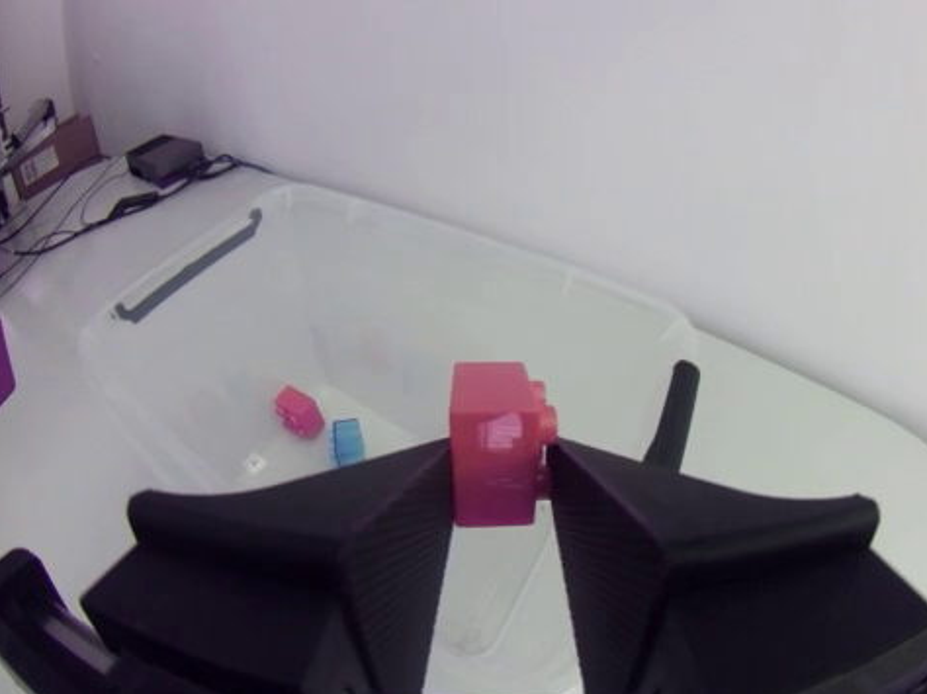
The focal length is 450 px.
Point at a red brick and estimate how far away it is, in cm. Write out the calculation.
Position in the image: (497, 448)
Edge pixels: (450, 444), (544, 444)
Span in the image = 544 − 450 = 94 px
Real span ≈ 2.1 cm
Depth = focal length × real span ÷ span in the image = 450 × 2.1 ÷ 94 = 10.1 cm
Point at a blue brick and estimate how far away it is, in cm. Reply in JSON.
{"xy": [347, 440], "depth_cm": 29.6}
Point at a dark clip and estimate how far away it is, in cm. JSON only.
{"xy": [673, 415], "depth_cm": 15.5}
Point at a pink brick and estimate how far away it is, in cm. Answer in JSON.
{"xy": [300, 409], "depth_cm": 30.9}
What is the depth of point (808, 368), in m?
0.445
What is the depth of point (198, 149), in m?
0.687
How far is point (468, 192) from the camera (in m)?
0.539
